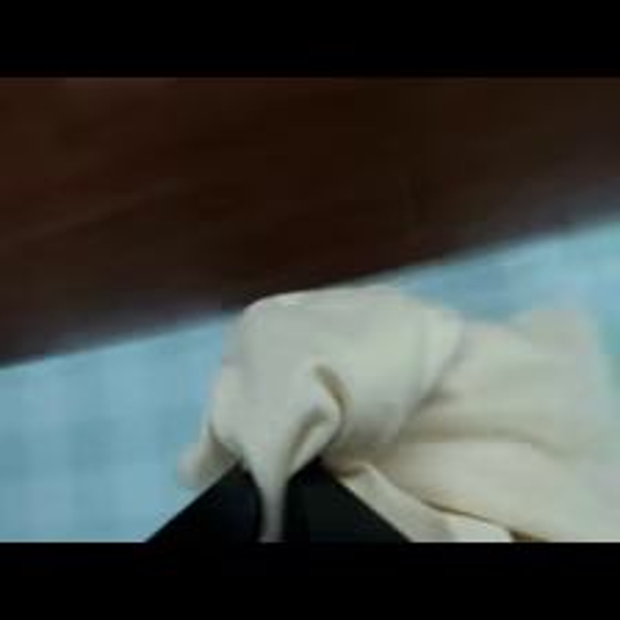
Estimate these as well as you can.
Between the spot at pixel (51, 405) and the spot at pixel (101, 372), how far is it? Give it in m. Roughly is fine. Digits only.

0.05

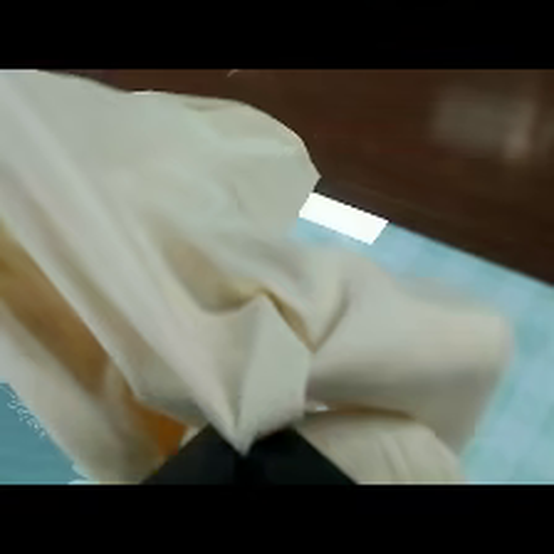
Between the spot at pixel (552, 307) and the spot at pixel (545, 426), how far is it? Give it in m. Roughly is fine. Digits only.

0.14

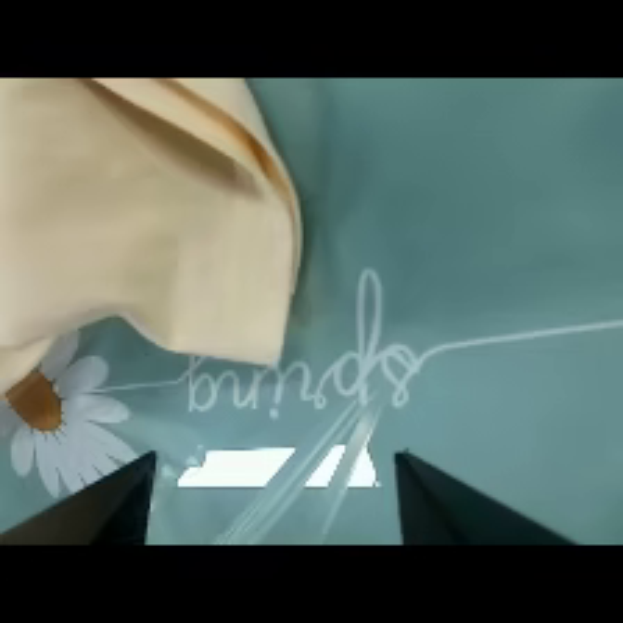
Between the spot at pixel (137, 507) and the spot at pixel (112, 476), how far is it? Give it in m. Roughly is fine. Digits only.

0.01

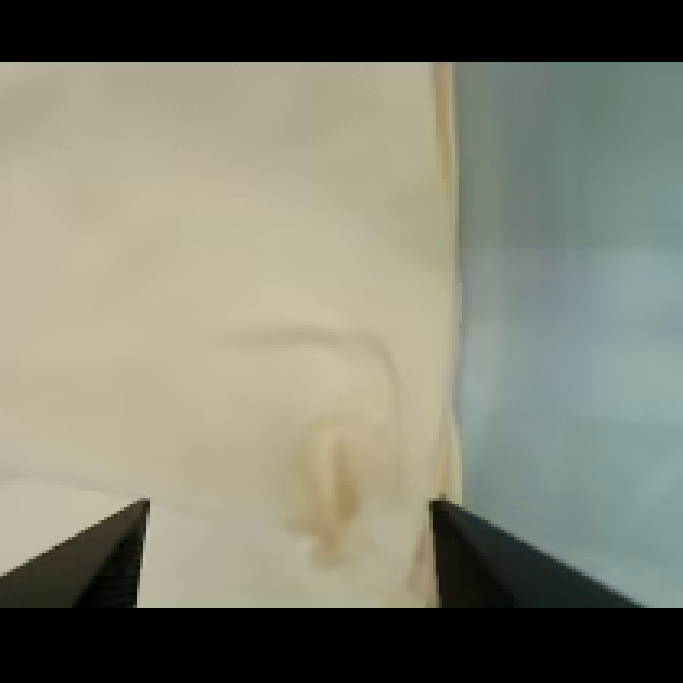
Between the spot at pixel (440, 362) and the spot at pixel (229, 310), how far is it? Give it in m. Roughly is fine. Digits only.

0.06

